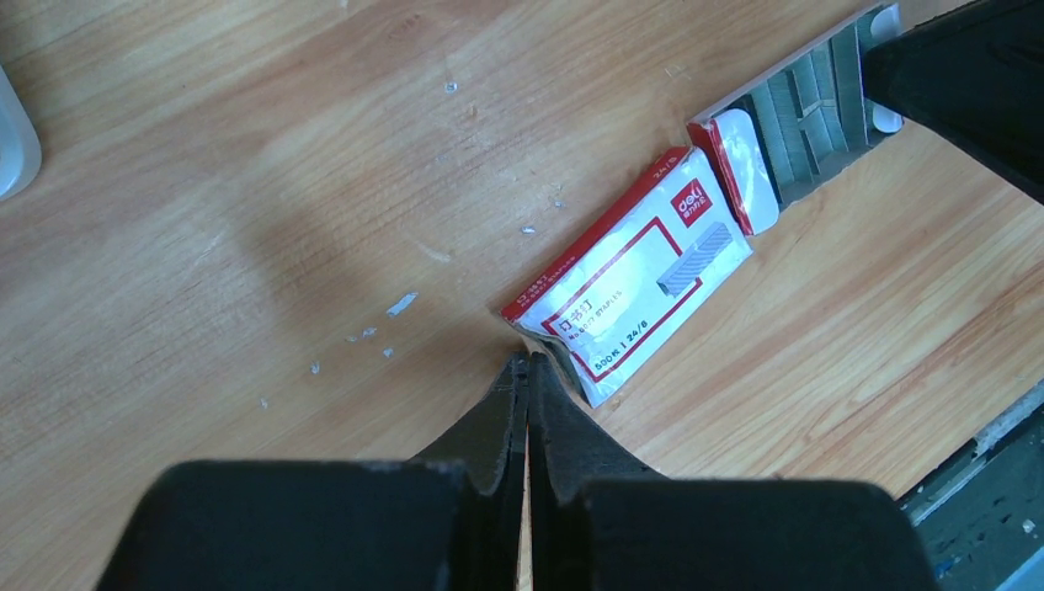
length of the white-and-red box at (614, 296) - 6.4 centimetres.
